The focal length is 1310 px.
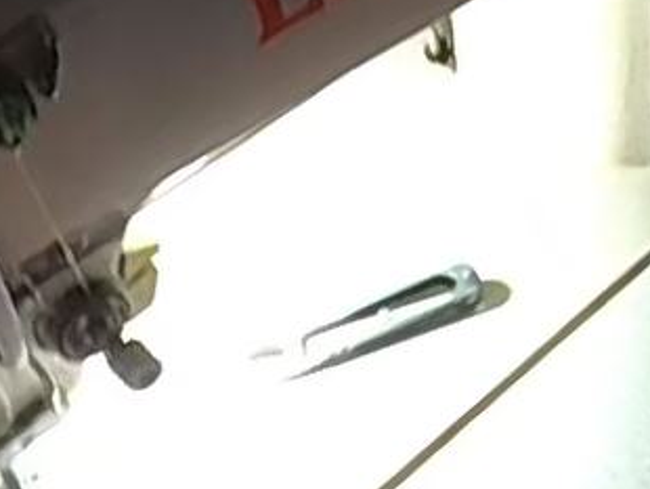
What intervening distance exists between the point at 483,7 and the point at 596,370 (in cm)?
18.7

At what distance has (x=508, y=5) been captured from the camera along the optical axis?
58.0 cm

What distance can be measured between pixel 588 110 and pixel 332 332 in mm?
154

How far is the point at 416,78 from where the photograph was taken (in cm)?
63.1

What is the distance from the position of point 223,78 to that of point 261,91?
0.043 feet

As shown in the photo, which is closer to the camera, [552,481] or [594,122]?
[552,481]

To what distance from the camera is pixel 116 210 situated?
0.374 metres

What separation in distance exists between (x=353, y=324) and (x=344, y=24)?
16.6 cm

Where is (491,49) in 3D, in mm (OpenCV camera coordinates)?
(77, -90, 598)

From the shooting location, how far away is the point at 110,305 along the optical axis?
0.384 metres

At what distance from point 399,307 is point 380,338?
15mm

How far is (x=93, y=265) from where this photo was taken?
376 mm

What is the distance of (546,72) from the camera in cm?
58.2

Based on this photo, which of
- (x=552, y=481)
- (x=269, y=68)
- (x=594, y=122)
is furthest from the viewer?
(x=594, y=122)

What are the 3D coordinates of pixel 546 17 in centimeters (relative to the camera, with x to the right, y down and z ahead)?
(9.7, -9.9, 56.8)

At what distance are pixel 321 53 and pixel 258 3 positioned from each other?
27 mm

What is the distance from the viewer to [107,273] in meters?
0.383

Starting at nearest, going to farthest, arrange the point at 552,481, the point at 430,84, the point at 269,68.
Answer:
the point at 269,68 < the point at 552,481 < the point at 430,84

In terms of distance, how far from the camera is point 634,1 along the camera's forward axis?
0.494 m

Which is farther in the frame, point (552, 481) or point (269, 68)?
point (552, 481)

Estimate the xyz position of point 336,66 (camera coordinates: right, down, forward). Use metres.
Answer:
(0.004, -0.052, 0.387)

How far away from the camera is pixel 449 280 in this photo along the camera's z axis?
1.725ft

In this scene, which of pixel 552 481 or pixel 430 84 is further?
pixel 430 84
